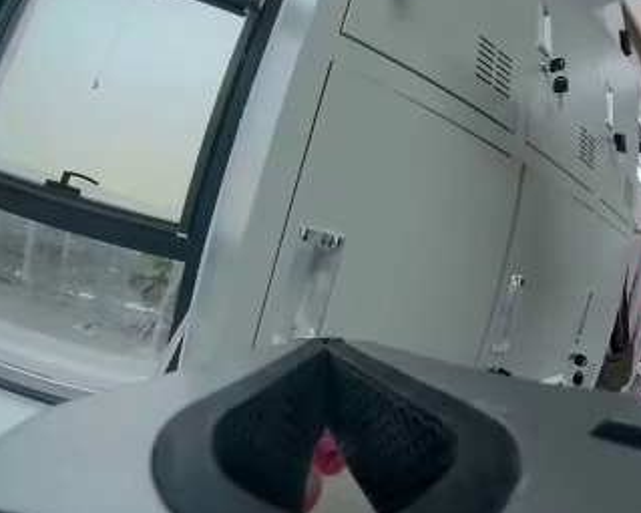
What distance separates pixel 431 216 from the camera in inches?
11.84

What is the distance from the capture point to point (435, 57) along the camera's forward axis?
0.879 ft

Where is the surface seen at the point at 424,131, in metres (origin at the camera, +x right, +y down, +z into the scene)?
(0.107, -0.123, 0.279)

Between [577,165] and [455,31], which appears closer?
[455,31]

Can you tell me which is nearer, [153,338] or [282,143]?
[282,143]

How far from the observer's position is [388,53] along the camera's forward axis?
248 mm

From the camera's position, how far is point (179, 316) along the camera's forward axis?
35.35 inches

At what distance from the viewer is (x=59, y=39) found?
597 mm

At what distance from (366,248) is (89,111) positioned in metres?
0.931

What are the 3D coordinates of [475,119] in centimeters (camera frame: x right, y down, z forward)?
(18.1, -15.2, 30.3)

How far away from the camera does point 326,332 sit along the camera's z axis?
281 mm

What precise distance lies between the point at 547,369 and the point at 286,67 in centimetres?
62.3

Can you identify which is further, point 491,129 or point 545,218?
point 545,218

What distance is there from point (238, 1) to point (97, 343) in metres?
1.334

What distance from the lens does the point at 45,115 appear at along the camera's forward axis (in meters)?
0.651

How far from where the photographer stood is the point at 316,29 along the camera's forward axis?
0.715ft

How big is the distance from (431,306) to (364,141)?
19.0cm
